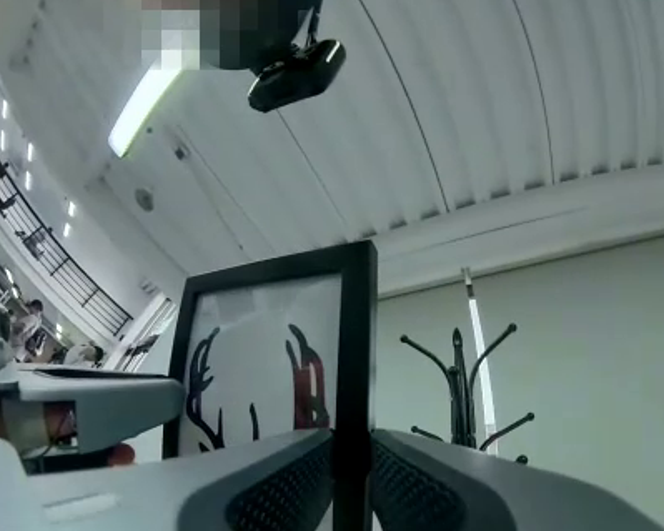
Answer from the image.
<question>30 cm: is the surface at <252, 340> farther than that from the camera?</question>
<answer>no</answer>
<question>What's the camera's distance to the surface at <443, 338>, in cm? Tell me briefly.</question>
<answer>The surface at <443, 338> is at a depth of 124.5 cm.</answer>
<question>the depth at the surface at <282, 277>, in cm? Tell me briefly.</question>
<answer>The range from the camera to the surface at <282, 277> is 14.9 cm.</answer>
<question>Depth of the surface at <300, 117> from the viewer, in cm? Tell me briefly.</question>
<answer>The distance from the camera to the surface at <300, 117> is 142.8 cm.</answer>
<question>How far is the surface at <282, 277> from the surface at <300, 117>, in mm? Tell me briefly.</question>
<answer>The distance of the surface at <282, 277> from the surface at <300, 117> is about 1564 mm.</answer>
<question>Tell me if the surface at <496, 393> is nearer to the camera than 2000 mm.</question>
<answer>yes</answer>
